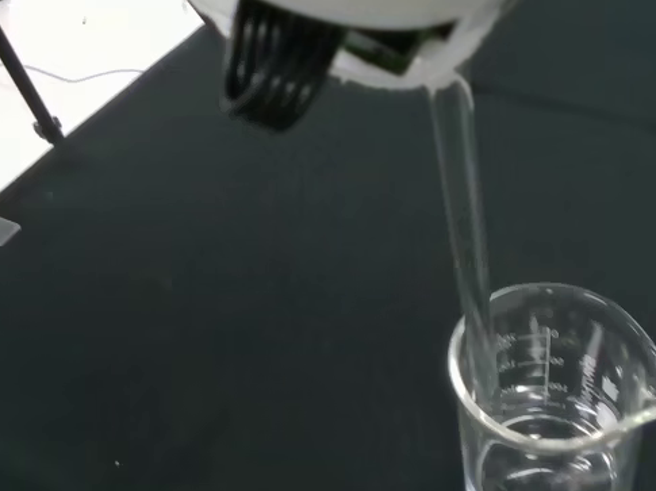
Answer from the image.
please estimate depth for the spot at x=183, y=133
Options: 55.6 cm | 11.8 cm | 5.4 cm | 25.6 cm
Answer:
55.6 cm
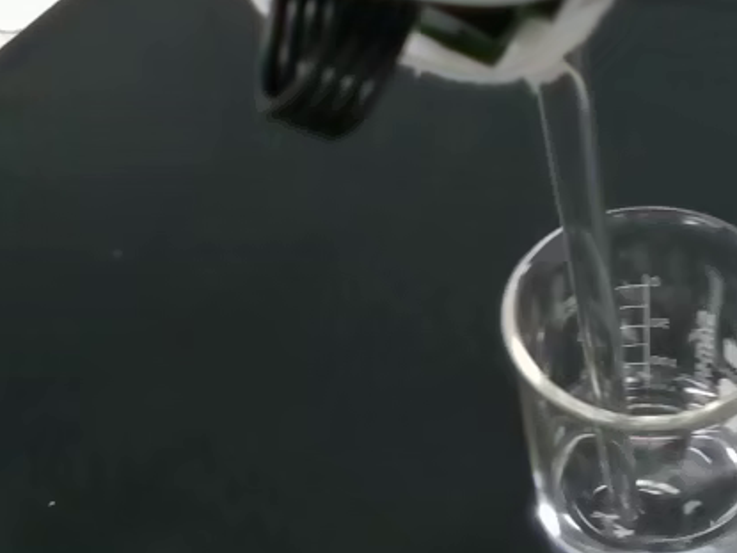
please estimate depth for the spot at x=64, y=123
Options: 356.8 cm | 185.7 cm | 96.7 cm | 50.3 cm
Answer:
50.3 cm
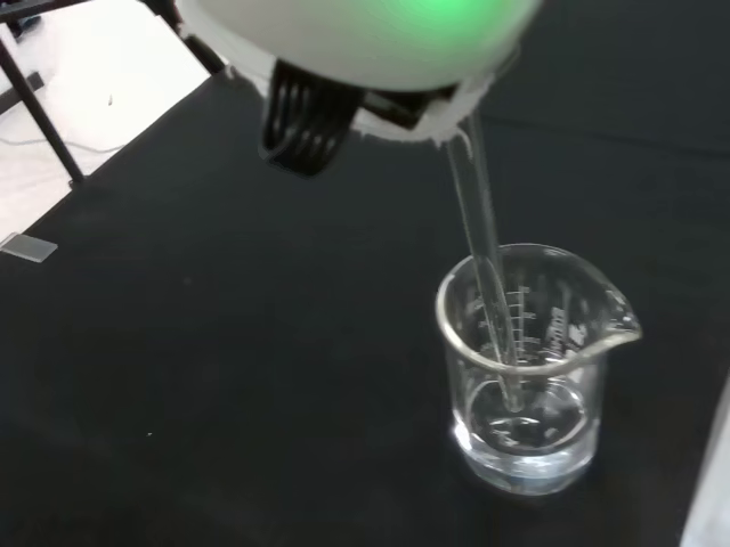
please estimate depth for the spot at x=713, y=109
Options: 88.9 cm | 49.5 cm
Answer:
49.5 cm
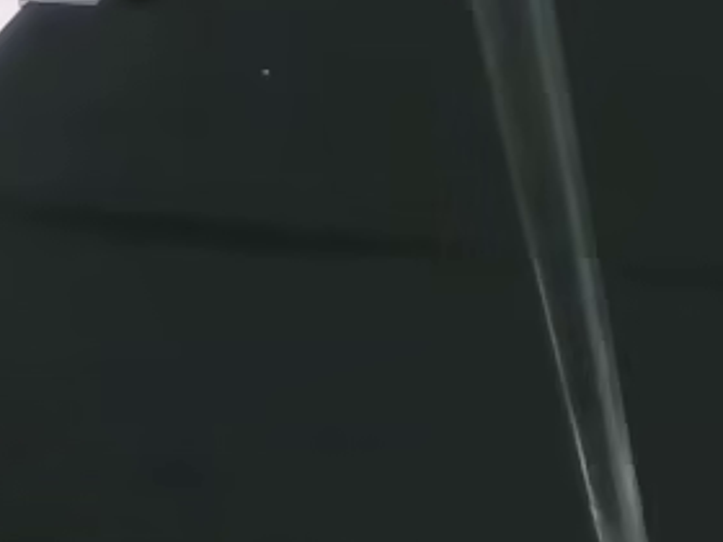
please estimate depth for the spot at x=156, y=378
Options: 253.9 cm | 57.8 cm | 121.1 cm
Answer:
57.8 cm
